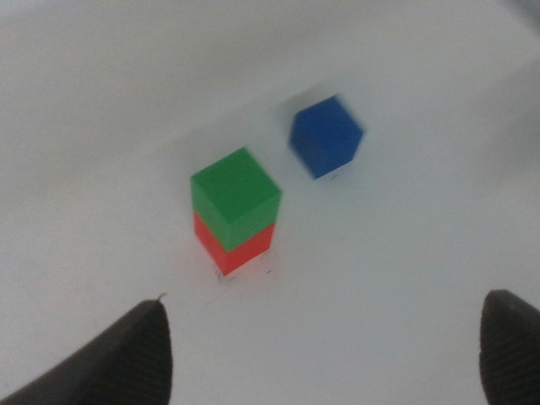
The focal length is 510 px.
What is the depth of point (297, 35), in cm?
60.1
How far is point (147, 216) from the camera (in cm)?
46.7
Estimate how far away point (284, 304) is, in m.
0.445
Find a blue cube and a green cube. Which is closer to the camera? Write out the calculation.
Blue cube: at (326, 133), depth: about 47.6 cm
Green cube: at (234, 190), depth: about 37.1 cm
Comparison: 37.1 < 47.6
Closer to the camera: green cube
